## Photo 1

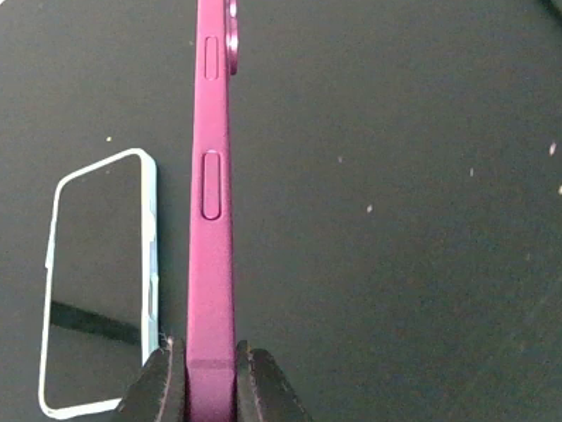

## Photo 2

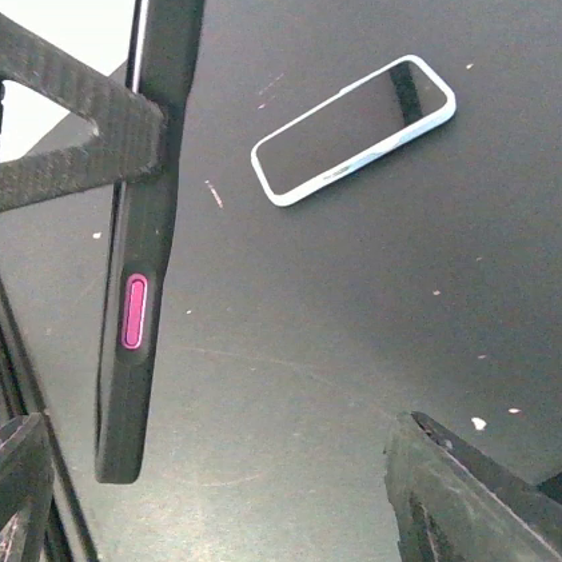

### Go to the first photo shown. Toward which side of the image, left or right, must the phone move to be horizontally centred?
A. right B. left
A

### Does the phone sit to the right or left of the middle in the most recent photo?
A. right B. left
A

